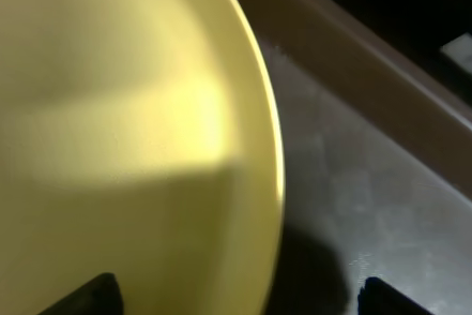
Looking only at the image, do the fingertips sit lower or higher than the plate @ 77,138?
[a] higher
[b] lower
b

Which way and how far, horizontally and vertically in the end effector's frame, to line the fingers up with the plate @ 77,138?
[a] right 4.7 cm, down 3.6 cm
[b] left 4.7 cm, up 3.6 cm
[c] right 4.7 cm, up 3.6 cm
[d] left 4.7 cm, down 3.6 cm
b

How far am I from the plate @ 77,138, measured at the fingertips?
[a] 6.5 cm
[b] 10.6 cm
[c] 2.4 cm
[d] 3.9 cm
a

